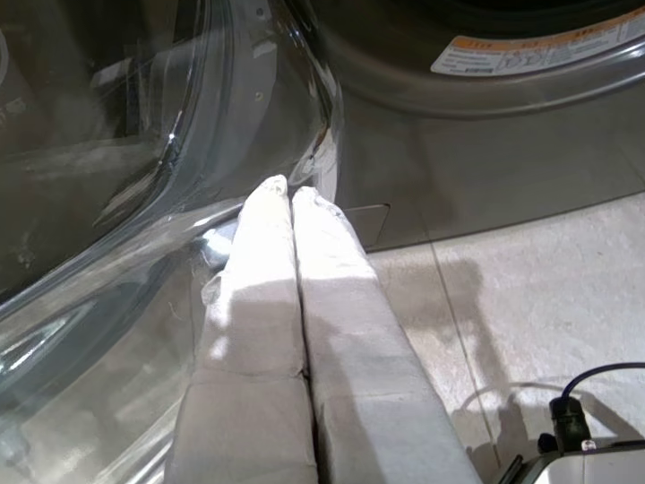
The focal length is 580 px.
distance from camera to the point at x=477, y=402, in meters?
0.745 meters
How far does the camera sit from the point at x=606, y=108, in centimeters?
62.5 centimeters
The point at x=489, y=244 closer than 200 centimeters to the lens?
yep
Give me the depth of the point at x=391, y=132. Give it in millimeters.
558 millimeters
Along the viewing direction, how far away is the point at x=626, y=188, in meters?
0.847 meters
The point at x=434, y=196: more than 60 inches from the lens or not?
nope
